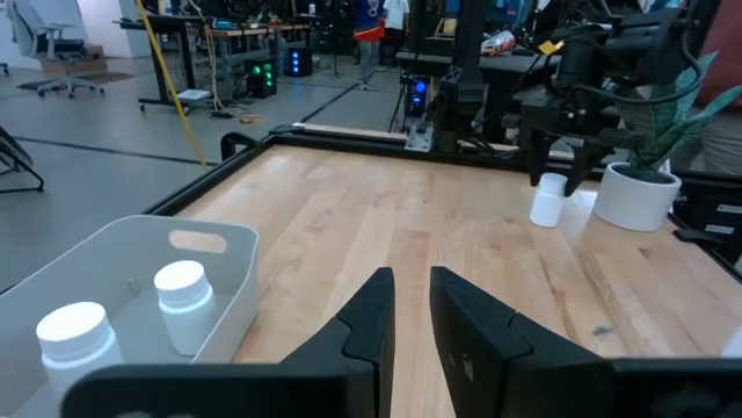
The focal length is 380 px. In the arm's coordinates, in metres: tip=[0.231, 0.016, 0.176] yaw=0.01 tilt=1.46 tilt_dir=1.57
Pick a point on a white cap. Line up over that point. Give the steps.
White cap: pixel (181, 283)
Where the gripper would land: below the picture
Offset right in the picture ≈ -0.149 m
Offset up in the picture ≈ 0.138 m
Picture right, in the arm's axes = (cos(yaw), sin(yaw)) = (cos(0.01), sin(0.01)) = (1.000, 0.010)
Picture up, in the arm's axes = (-sin(yaw), cos(yaw)) = (-0.010, 1.000)
Move = offset right × picture right + offset up × picture up = -0.149 × (1.000, 0.010) + 0.138 × (-0.010, 1.000) = (-0.150, 0.137) m
New position = tip + move = (0.231, 0.016) + (-0.150, 0.137) = (0.081, 0.153) m
Length of the move = √((-0.150)² + 0.137²) = 0.203 m
Lined up before moving (within 0.02 m)? 0.203 ≥ 0.02, so no
